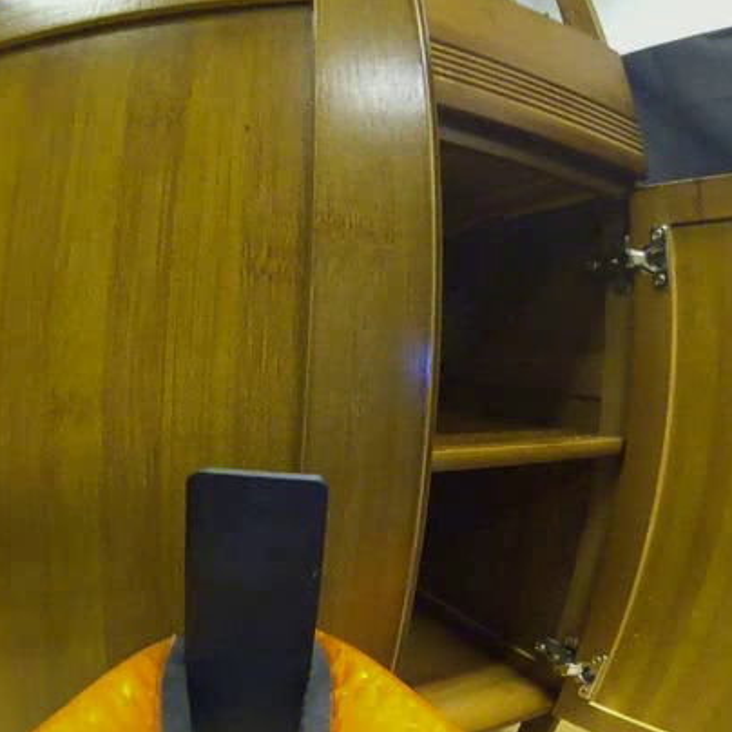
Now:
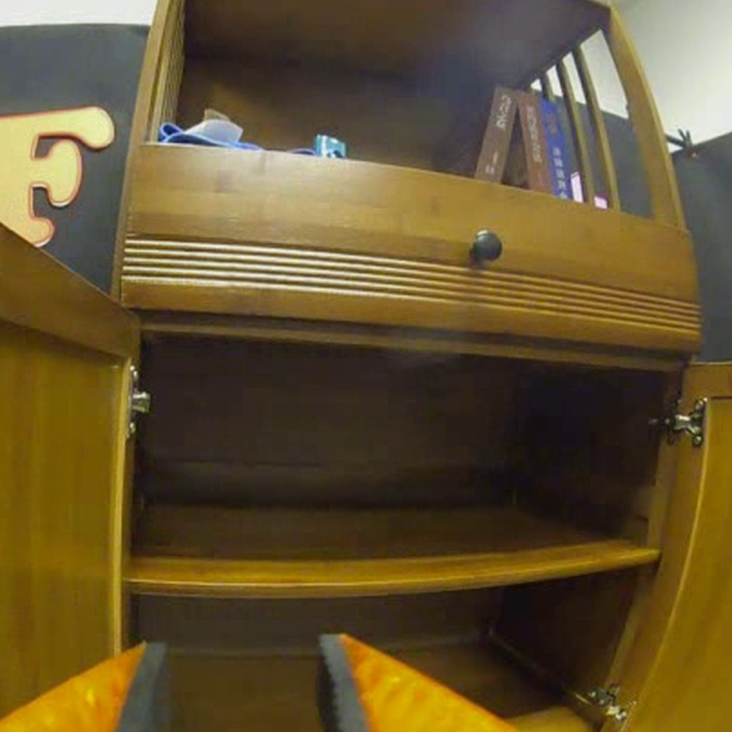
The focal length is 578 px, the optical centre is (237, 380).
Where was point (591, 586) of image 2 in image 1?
[526, 495]
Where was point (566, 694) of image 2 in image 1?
[504, 650]
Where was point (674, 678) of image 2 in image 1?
[661, 617]
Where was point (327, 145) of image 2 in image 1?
out of view
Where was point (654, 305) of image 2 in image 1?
[587, 109]
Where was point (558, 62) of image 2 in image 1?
out of view
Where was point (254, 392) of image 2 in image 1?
hidden
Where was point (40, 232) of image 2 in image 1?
out of view
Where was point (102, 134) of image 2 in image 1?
out of view
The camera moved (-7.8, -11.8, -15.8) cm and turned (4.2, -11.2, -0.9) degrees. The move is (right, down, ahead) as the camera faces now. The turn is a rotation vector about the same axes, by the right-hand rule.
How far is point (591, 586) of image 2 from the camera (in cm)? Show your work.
Same point in image 1: (526, 495)
Lens distortion: too large to triangulate
Depth ~ 56.7 cm
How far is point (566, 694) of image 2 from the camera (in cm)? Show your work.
Same point in image 1: (504, 650)
Lens distortion: too large to triangulate
Depth ~ 55.8 cm
